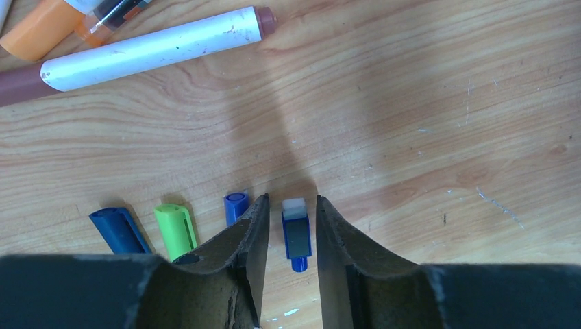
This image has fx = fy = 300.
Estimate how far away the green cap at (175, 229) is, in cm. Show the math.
True size: about 1.5 cm
Opposite edges: (161, 234), (192, 224)
Apparent size = sqrt((192 - 161)^2 + (234 - 224)^2) = 33 px
Distance = focal length * true size / apparent size = 300 * 1.5 / 33 = 13.6 cm
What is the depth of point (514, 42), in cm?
13.9
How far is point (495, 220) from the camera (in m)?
0.17
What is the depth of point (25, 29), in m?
0.11
